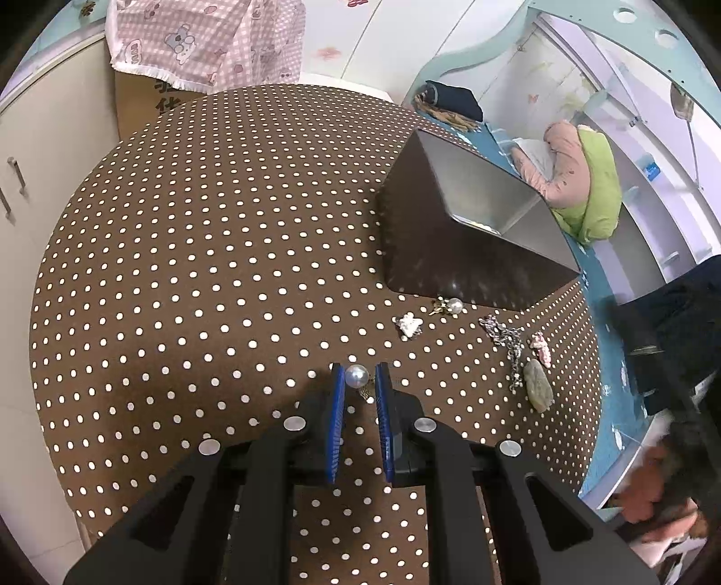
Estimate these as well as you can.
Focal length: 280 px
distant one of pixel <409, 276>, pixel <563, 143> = pixel <563, 143>
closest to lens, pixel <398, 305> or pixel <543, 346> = pixel <398, 305>
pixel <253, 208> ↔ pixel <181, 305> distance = 0.08 metres
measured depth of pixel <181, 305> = 0.12 metres
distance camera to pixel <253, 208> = 0.17 metres
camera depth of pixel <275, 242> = 0.16 metres
